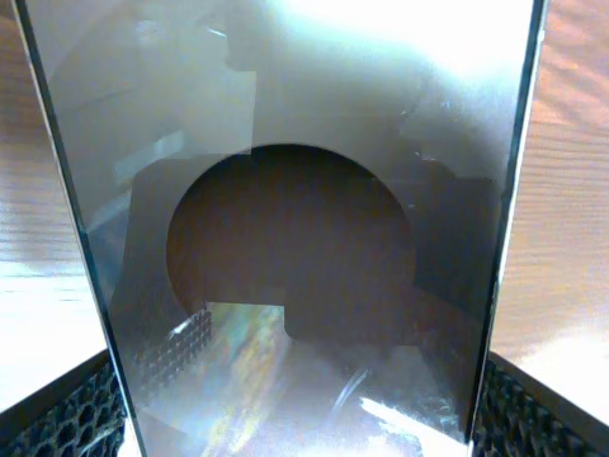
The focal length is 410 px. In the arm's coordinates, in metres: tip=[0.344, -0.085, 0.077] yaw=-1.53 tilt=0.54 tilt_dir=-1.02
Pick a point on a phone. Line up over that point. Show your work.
Phone: pixel (288, 133)
Going straight down, the gripper lands at: (297, 374)
Gap right in the image ≈ -0.010 m
Gap up in the image ≈ 0.053 m
Image right, in the arm's axes = (cos(yaw), sin(yaw)) = (cos(-1.53), sin(-1.53)) = (0.041, -0.999)
Image up, in the arm's axes = (-sin(yaw), cos(yaw)) = (0.999, 0.041)
Move = gap right × image right + gap up × image up = -0.010 × (0.041, -0.999) + 0.053 × (0.999, 0.041) = (0.053, 0.012) m
New position = tip + move = (0.344, -0.085) + (0.053, 0.012) = (0.397, -0.073) m
Distance to move = √(0.053² + 0.012²) = 0.054 m
Already lined up (within 0.02 m)? 0.054 ≥ 0.02, so no
